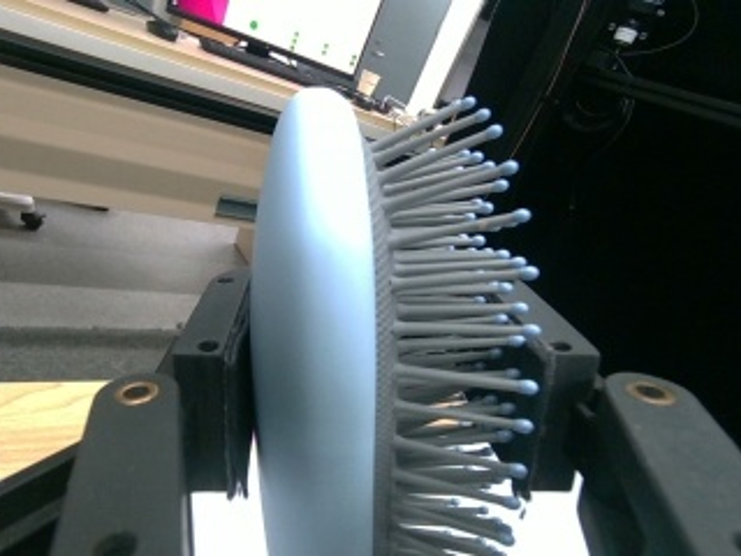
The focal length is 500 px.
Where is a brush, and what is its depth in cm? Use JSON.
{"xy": [387, 330], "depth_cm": 7.7}
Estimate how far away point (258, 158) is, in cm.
135.3
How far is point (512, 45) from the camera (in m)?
1.155
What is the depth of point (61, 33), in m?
0.964
